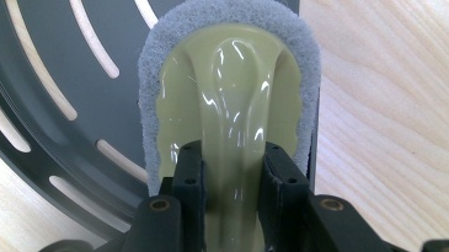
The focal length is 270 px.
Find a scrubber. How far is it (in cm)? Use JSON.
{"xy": [229, 60], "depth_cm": 9.0}
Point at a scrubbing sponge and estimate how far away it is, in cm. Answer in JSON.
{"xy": [198, 14], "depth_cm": 9.5}
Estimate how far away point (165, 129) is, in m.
0.111
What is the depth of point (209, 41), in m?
0.092
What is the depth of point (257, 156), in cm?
9.1
